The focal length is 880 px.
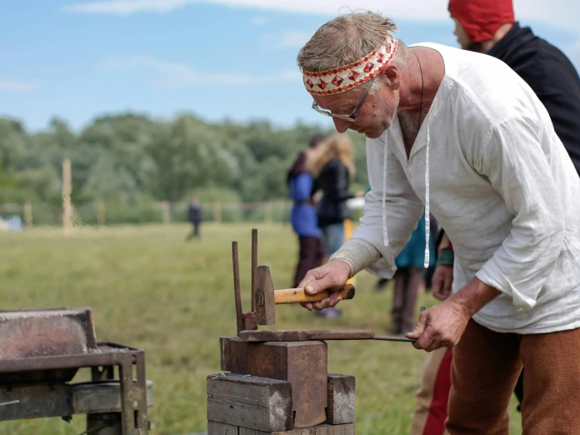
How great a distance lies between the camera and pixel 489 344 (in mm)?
3019

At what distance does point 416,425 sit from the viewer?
389 cm

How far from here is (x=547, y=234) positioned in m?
2.51

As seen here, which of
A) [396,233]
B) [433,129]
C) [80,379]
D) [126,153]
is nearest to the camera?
[433,129]

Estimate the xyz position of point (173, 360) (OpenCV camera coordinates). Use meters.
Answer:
(-0.94, 1.16, 7.12)

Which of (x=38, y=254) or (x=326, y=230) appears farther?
(x=38, y=254)

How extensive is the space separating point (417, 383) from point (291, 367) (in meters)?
4.08

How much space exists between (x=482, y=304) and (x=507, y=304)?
0.21 metres

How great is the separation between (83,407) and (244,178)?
68670 mm

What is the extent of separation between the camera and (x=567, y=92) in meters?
3.22

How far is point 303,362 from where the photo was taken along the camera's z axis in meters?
2.41

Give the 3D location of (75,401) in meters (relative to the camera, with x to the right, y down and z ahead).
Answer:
(-0.81, 0.70, 3.32)

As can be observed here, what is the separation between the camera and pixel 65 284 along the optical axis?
40.5 feet

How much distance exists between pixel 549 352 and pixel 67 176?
8.36 m

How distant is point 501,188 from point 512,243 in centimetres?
16

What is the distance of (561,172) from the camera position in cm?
262

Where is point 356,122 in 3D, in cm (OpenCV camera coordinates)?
(19, -27, 254)

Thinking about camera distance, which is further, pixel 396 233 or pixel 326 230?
pixel 326 230

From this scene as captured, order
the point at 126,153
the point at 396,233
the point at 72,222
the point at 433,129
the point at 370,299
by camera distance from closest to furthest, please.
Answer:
the point at 433,129, the point at 396,233, the point at 72,222, the point at 370,299, the point at 126,153

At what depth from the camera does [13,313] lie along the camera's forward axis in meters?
3.33

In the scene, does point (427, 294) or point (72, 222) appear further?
point (427, 294)

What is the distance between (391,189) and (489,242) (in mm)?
450

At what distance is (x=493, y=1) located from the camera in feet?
11.5
